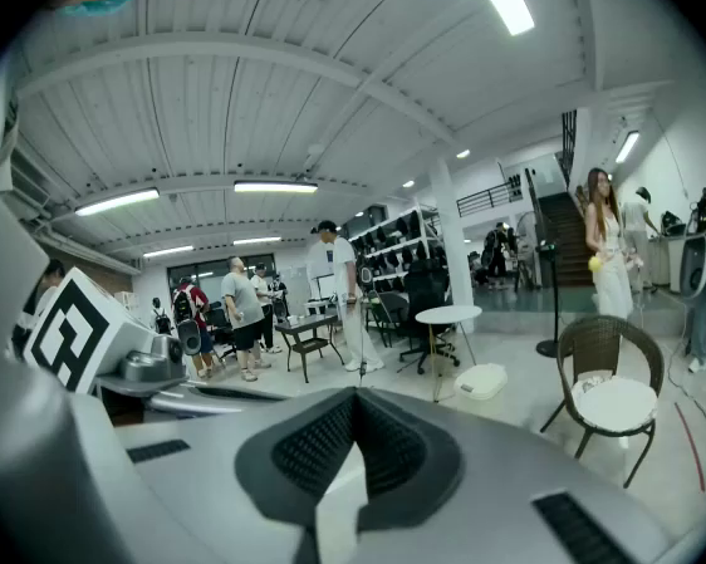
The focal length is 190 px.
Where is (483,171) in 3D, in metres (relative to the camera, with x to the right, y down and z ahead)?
(5.488, -4.822, 6.520)

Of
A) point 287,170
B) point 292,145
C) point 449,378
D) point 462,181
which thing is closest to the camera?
point 449,378

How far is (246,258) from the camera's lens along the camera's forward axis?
4.81m

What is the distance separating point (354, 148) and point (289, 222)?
275.4cm

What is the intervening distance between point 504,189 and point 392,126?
23.328ft

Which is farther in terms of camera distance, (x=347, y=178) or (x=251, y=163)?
(x=347, y=178)

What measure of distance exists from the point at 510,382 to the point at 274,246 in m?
5.51

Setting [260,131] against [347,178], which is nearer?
[260,131]

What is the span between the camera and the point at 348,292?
1.94 metres

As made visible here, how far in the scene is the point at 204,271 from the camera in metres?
4.55

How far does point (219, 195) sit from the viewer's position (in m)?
2.73

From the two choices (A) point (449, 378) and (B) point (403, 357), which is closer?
(A) point (449, 378)

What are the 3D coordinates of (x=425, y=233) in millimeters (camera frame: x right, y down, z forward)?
(936, -647, 2340)

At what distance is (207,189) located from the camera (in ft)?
7.10

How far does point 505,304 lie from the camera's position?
238.7cm

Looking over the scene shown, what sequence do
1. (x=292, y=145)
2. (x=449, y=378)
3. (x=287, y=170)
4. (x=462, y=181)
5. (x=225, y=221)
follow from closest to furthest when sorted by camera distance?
(x=449, y=378)
(x=292, y=145)
(x=287, y=170)
(x=225, y=221)
(x=462, y=181)

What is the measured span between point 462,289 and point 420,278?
2.572 feet

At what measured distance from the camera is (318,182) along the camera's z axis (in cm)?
305.9

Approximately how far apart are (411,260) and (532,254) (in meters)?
2.75

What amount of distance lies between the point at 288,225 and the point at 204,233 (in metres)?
1.98

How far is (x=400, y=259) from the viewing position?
2.85 m

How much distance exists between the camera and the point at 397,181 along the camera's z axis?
10.230 ft

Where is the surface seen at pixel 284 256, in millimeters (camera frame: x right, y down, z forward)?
(-1970, -734, 5285)
